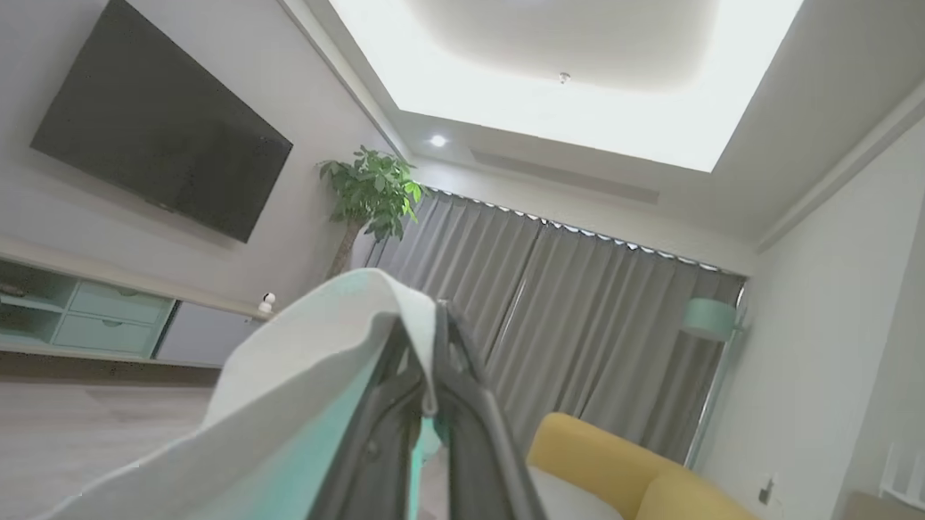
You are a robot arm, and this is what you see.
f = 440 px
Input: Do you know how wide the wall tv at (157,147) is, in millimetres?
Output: Roughly 713 millimetres.
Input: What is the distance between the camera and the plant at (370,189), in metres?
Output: Maybe 3.223 metres.
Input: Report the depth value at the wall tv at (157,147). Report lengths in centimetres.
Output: That's 209.0 centimetres.
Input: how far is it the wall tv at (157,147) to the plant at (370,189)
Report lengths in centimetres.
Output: Approximately 143.8 centimetres.
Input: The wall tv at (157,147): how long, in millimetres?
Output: I'd guess 1158 millimetres.
